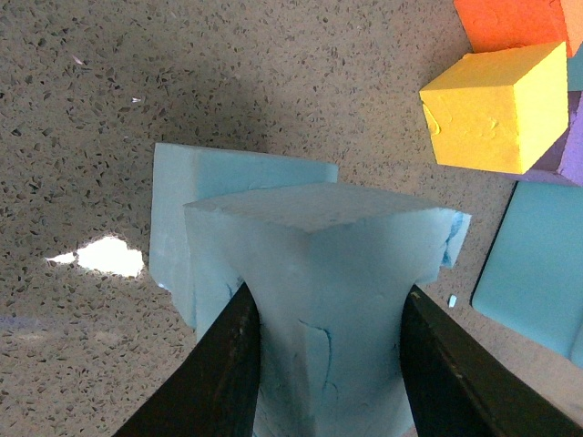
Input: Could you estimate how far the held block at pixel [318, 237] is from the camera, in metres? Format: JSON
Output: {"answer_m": 0.068}
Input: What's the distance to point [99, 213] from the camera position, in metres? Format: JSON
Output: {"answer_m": 0.154}
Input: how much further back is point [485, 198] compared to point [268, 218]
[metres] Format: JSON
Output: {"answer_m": 0.247}
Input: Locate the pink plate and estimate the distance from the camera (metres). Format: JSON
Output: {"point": null, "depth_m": null}
